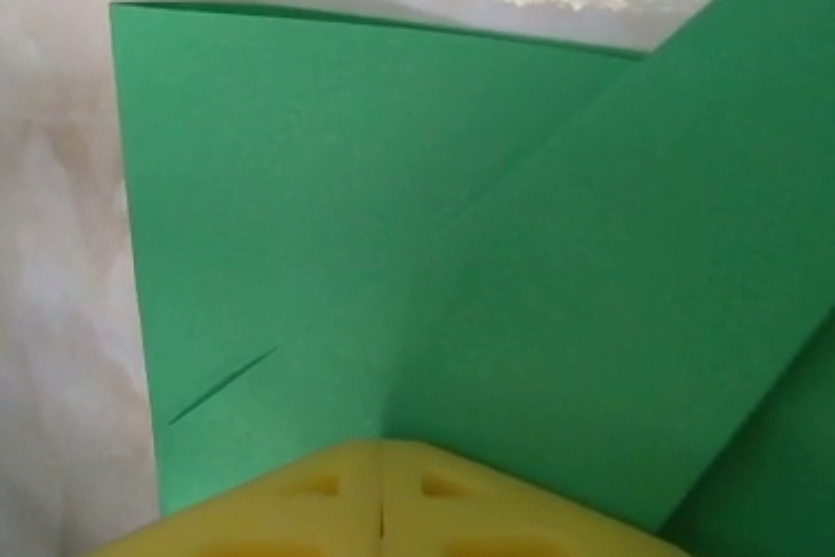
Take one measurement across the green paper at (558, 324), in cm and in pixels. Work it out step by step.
Actual span ~ 3.9 cm
Edge pixels: (529, 41), (577, 495)
Span in pixels = sqrt((577 - 529)**2 + (495 - 41)**2) = 457 px
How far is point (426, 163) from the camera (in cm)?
7.8
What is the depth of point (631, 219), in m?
0.07
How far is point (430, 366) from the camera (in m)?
0.08
